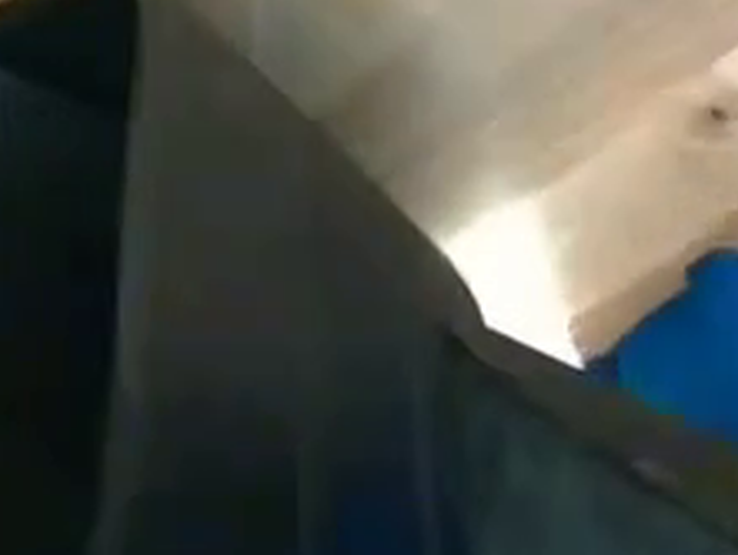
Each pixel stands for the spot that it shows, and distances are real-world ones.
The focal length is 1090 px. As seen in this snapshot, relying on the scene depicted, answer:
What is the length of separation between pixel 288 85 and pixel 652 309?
3.76 inches

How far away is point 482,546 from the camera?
10.4 centimetres

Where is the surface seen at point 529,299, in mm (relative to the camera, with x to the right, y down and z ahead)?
(29, 4, 223)

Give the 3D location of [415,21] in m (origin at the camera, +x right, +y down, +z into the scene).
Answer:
(0.007, -0.039, 0.168)

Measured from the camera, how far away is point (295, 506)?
9.9 centimetres

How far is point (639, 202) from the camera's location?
20.6 centimetres

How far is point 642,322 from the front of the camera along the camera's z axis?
234 mm

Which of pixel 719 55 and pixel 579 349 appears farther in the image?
pixel 579 349

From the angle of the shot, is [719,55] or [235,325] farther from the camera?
[719,55]

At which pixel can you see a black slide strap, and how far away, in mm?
(192, 356), 97 mm

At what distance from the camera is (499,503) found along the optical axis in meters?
0.100

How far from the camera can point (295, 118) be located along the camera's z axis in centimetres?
12.9

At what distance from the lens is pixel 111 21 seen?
0.454ft

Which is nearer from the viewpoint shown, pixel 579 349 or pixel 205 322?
pixel 205 322

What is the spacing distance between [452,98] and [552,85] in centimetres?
1.6

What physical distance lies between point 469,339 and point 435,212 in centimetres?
9.6

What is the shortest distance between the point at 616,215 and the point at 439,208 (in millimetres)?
32

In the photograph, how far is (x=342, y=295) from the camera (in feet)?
0.383
